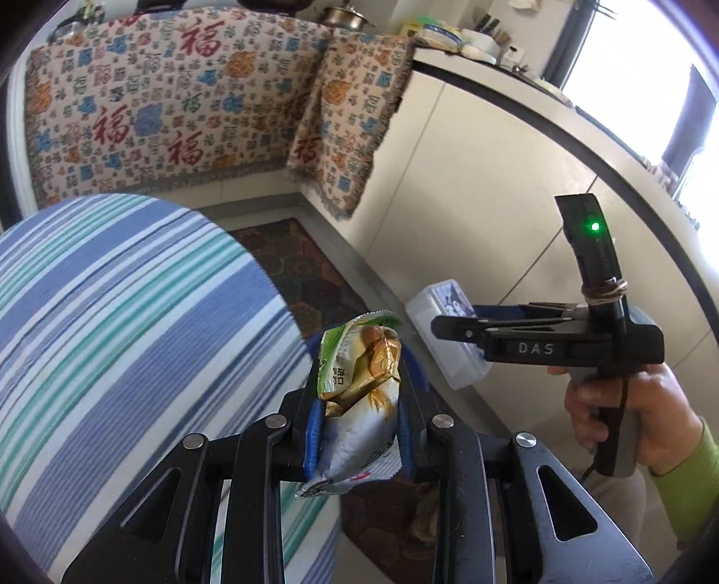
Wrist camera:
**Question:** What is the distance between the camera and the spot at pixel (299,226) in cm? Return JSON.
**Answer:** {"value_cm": 105.1}

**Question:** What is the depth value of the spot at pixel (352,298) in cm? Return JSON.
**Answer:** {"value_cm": 88.3}

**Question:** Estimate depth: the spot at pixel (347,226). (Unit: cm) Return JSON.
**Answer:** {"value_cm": 88.6}

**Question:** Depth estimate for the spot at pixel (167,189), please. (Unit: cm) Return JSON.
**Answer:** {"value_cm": 67.9}

